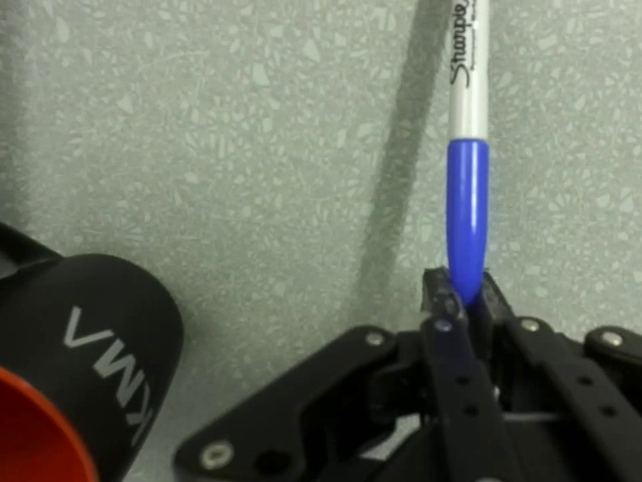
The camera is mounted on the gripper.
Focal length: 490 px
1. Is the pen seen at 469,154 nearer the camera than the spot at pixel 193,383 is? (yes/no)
yes
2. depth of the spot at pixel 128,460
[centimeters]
Roughly 17.6 centimeters.
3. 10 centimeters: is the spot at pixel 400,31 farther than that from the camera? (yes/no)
yes
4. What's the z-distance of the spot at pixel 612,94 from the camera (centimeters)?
Maybe 17.0 centimeters.
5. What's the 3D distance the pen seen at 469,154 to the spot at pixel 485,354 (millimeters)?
60 millimeters or so.
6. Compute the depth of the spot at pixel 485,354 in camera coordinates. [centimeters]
Roughly 14.0 centimeters from the viewpoint.
